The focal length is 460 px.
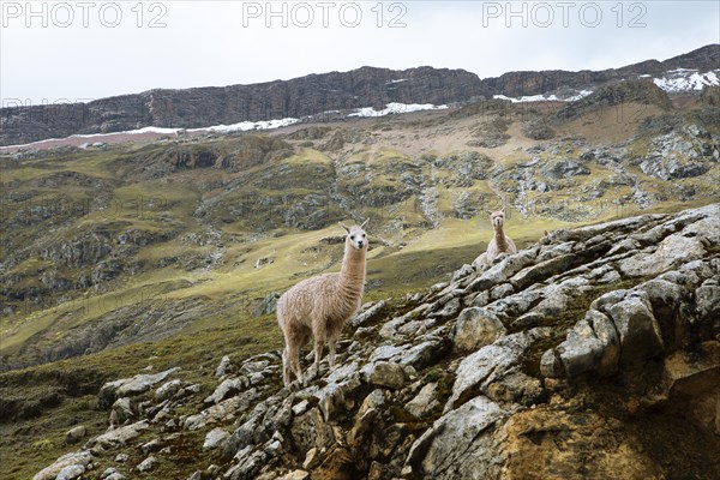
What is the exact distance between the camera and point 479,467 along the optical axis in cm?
901

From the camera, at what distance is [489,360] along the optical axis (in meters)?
10.8

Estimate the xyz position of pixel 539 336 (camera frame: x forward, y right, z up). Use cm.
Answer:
(1113, 438, -236)

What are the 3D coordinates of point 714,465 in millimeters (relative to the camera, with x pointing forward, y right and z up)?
(8719, 6775, -4299)

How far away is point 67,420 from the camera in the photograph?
1163 inches

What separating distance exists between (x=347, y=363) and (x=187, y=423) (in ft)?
25.3

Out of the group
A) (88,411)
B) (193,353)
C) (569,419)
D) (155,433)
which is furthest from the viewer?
(193,353)

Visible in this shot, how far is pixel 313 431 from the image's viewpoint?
38.6ft

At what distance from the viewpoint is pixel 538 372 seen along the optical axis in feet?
32.6

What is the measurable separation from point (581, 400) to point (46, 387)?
146 feet

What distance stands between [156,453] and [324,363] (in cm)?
667

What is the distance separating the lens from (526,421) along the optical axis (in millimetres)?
9148

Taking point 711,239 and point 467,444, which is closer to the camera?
point 467,444

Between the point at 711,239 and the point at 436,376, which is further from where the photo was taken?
the point at 711,239

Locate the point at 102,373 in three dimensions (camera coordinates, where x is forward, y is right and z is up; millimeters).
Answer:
(39844, -22475, -11683)

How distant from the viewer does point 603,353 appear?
9.55 meters

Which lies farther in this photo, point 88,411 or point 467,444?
point 88,411

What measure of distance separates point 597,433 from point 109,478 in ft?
45.2

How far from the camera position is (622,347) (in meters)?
9.68

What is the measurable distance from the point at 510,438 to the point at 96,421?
26630mm

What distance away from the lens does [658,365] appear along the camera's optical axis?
9750mm

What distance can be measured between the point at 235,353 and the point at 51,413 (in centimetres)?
1370

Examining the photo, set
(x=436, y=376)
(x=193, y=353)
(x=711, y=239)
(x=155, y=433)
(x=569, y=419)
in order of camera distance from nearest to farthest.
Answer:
(x=569, y=419) < (x=436, y=376) < (x=711, y=239) < (x=155, y=433) < (x=193, y=353)
